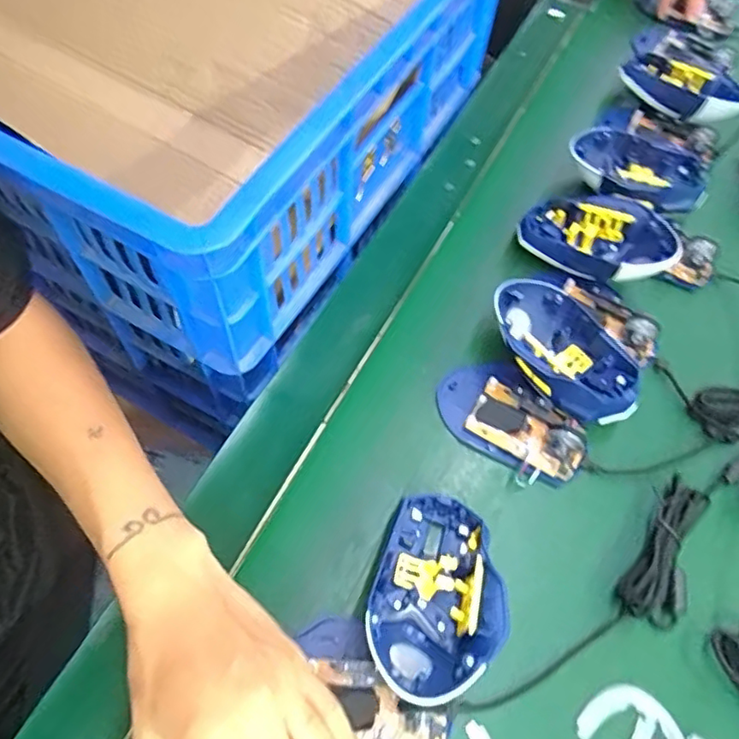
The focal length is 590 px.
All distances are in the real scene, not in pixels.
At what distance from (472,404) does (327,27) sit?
1.078 ft

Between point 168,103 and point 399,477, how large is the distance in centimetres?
38.1

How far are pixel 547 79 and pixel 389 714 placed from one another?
0.612 meters

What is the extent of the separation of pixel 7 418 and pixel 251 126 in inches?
11.85

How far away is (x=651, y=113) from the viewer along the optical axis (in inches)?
22.73

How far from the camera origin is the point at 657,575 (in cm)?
37.2

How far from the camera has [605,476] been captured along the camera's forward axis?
0.406 meters

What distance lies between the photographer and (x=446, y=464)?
41.2cm

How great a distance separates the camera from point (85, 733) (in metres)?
0.320

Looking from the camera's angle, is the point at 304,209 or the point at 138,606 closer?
the point at 138,606

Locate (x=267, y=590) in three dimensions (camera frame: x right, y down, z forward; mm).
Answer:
(-63, 136, 364)

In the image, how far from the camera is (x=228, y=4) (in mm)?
502

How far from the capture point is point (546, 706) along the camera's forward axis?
0.342 meters

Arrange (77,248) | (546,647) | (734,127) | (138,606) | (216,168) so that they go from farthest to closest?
(734,127)
(216,168)
(77,248)
(546,647)
(138,606)

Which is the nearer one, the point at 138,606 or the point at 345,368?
the point at 138,606

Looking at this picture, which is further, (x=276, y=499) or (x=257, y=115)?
(x=257, y=115)

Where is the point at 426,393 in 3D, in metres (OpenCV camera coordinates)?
(0.042, 0.018, 0.441)

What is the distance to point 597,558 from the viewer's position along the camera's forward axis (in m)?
0.381

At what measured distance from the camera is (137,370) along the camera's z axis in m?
0.568

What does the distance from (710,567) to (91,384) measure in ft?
1.369

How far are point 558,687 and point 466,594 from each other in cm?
7.6

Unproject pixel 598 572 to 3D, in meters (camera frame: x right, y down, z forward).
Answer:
(0.146, 0.130, 0.377)

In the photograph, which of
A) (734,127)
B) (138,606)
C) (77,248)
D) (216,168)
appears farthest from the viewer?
(734,127)
